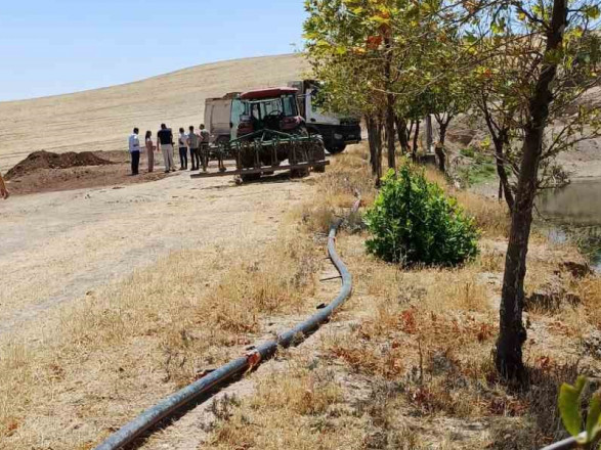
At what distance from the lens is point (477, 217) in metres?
15.4

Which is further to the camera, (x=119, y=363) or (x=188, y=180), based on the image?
(x=188, y=180)

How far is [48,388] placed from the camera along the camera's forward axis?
5899 mm

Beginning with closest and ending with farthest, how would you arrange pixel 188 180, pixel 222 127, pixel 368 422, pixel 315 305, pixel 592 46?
pixel 368 422, pixel 592 46, pixel 315 305, pixel 188 180, pixel 222 127

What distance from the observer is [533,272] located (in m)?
10.2

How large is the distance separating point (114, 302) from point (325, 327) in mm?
2336

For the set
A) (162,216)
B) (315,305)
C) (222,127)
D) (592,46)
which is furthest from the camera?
(222,127)

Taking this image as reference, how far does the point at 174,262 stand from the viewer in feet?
34.3

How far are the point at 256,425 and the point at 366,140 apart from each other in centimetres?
3851

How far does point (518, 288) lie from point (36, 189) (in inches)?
923

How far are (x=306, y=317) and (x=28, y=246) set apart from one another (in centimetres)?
751

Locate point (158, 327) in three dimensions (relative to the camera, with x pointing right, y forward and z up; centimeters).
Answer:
(-132, 734, -96)

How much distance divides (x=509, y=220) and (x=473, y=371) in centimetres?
883

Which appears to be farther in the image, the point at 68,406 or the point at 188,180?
the point at 188,180

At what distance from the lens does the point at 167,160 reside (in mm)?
29990

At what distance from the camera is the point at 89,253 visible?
12262mm

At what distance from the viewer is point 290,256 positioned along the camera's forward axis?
10.6 metres

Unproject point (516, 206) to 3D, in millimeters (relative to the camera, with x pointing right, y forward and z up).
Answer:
(1762, 6369, 155)

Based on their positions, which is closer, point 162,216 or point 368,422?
point 368,422

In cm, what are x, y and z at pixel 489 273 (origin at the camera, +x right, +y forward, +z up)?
(250, 1032, -64)

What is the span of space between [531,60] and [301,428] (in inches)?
145

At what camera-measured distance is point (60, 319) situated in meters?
7.77

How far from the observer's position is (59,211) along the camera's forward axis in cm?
1948
